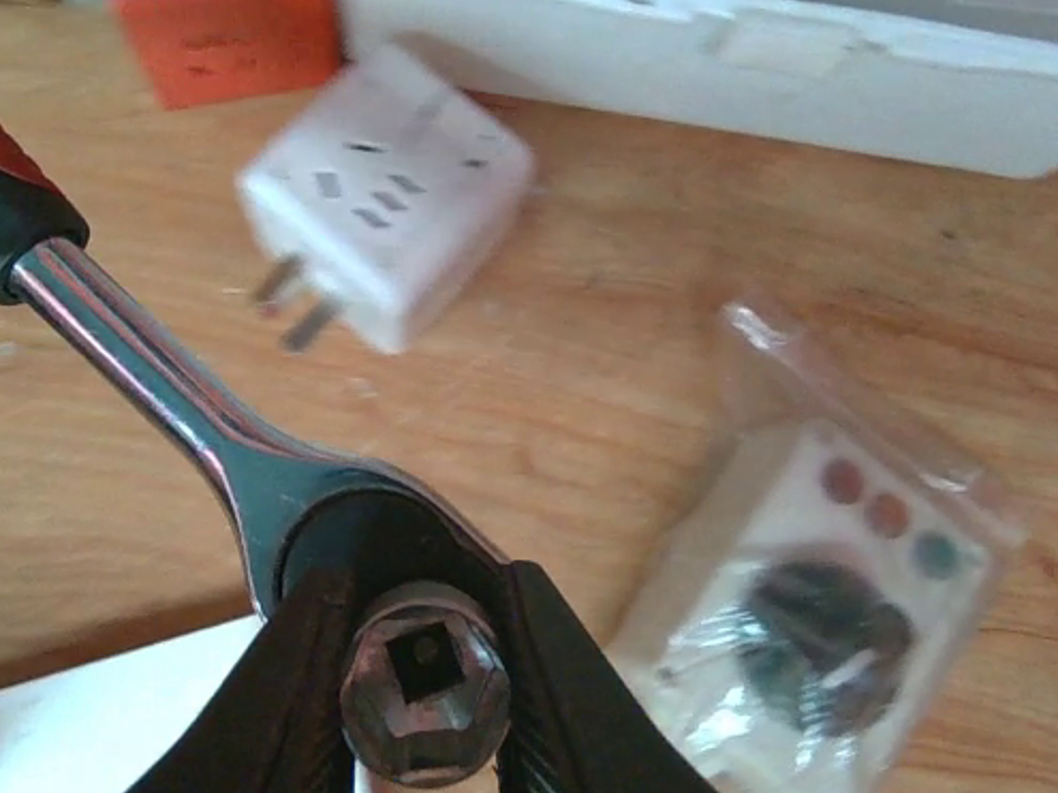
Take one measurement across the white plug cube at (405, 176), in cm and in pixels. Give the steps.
Physical size ≈ 7.0 cm
Edges: (297, 286), (478, 104)
Size in pixels = √((478 - 297)² + (286 - 104)²) = 257 px
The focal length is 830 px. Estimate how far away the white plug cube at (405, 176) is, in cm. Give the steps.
Distance = focal length × physical size / size in pixels = 830 × 7.0 / 257 = 22.6 cm
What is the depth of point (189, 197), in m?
0.266
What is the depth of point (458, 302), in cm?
26.1
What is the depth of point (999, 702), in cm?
23.5
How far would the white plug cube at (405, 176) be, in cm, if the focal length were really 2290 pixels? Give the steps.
Distance = focal length × physical size / size in pixels = 2290 × 7.0 / 257 = 62.4 cm
